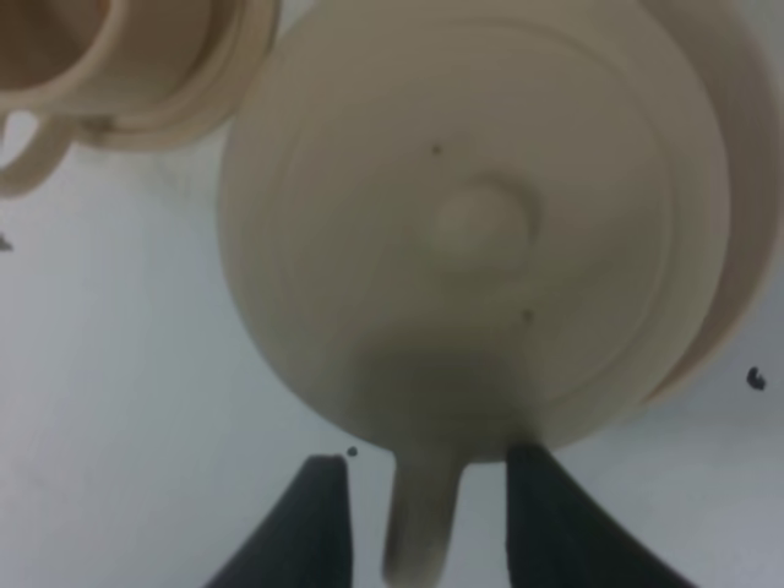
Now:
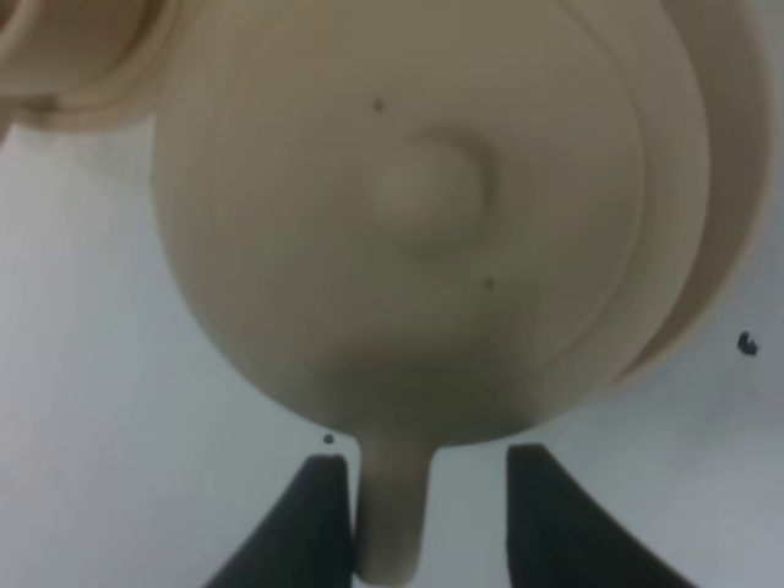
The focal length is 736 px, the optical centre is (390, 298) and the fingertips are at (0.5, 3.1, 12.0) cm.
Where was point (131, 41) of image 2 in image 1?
[189, 70]
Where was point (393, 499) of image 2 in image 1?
[421, 510]
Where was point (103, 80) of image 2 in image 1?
[160, 104]
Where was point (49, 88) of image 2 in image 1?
[113, 109]
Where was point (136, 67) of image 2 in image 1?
[192, 94]
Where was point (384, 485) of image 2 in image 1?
[417, 498]
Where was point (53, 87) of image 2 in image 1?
[116, 108]
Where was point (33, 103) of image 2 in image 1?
[93, 122]
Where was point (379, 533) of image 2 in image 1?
[408, 543]
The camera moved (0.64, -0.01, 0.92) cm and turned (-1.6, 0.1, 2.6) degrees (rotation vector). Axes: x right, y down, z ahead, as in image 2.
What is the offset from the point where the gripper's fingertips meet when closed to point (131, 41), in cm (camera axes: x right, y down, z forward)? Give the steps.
Match in image 1: (189, 70)
Lens distortion: small
Corrected for the turn = (189, 70) rotated by (1.6, -0.1, -2.6) degrees = (175, 57)
Shift in x = 175 − 131 = 44 px
Pixels from centre = 175 − 390 = -215 px
Depth = (focal length × move right − pixels from centre × move ahead) / shift = (736 × 0.64 − (-215) × 0.92) / 44 = (471.04 − (-197.8)) / 44 = 668.84 / 44 = 15.2 cm
Right of the camera = (x − centre x) × depth / focal length = (131 − 390) × 15.2 / 736 = -5.3 cm
Down from the camera = (y − centre y) × depth / focal length = (41 − 298) × 15.2 / 736 = -5.3 cm
From the fingertips = (right, down, depth) − fingertips = (-5.3, -5.3, 15.2) − (0.5, 3.1, 12.0) = (-5.8, -8.4, 3.2) cm
Would the fingertips close on that exact spot? no
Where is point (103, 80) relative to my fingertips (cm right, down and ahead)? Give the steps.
Match in image 1: (160, 104)
Lens distortion: small
Corrected for the turn = (160, 104) rotated by (1.6, -0.1, -2.6) degrees = (148, 93)
Shift in x = 148 − 103 = 45 px
Pixels from centre = 148 − 390 = -242 px
Depth = (focal length × move right − pixels from centre × move ahead) / shift = (736 × 0.64 − (-242) × 0.92) / 45 = (471.04 − (-222.64)) / 45 = 693.68 / 45 = 15.4 cm
Right of the camera = (x − centre x) × depth / focal length = (103 − 390) × 15.4 / 736 = -6.0 cm
Down from the camera = (y − centre y) × depth / focal length = (80 − 298) × 15.4 / 736 = -4.6 cm
From the fingertips = (right, down, depth) − fingertips = (-6.0, -4.6, 15.4) − (0.5, 3.1, 12.0) = (-6.5, -7.7, 3.4) cm
Would the fingertips close on that exact spot? no
